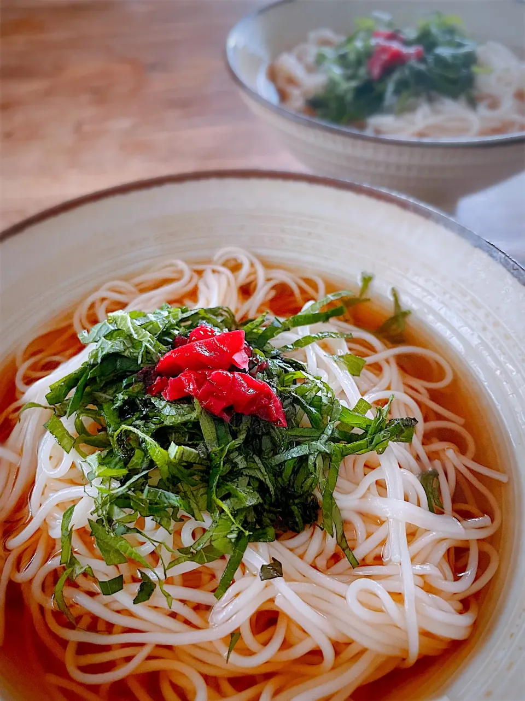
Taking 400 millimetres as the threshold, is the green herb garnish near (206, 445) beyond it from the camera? Nope
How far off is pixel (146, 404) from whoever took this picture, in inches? 8.2 inches
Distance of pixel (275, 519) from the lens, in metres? 0.206 metres
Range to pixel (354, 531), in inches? 8.3 inches
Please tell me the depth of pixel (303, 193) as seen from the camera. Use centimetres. 27.0 centimetres
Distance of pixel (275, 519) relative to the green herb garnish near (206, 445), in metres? 0.027 metres
